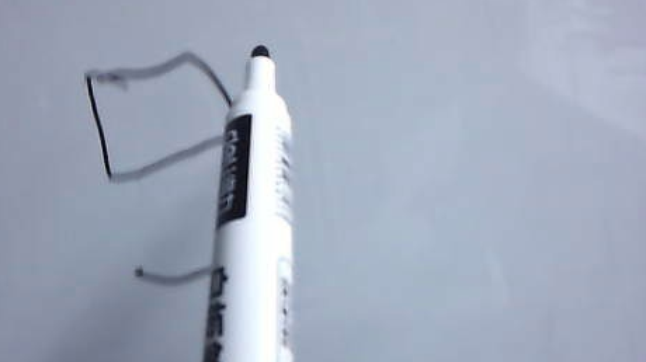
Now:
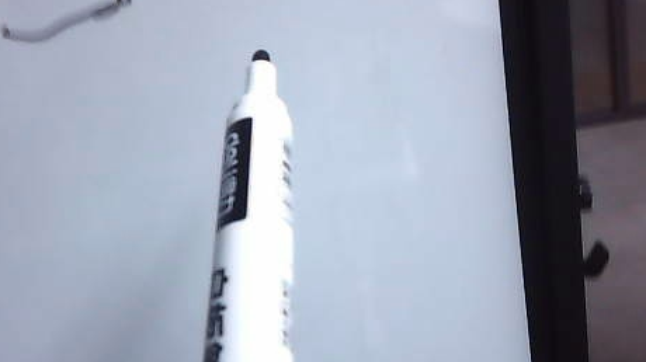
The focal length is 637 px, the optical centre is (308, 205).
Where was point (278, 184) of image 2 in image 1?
moved
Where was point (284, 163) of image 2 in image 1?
moved
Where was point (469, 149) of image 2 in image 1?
out of view
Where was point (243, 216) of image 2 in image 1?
moved
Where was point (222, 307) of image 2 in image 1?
on the gripper
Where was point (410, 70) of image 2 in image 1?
out of view
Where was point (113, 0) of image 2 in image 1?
hidden
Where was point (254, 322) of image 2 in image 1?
moved
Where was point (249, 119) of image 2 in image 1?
moved
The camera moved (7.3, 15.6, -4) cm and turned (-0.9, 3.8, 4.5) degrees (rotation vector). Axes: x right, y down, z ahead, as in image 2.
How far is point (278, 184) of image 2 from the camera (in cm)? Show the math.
Match in image 1: it moved, so can't triangulate
Depth ≈ 12.4 cm
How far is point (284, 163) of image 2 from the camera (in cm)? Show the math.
Match in image 1: it moved, so can't triangulate
Depth ≈ 13.0 cm
